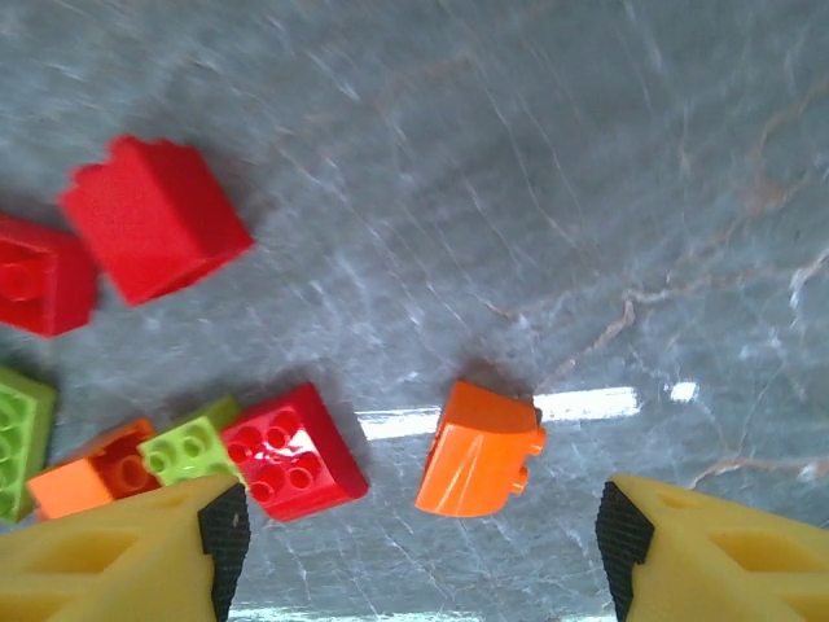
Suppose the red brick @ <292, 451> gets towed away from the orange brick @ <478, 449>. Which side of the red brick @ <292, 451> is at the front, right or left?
left
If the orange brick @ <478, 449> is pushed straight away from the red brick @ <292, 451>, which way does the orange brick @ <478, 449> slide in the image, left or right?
right
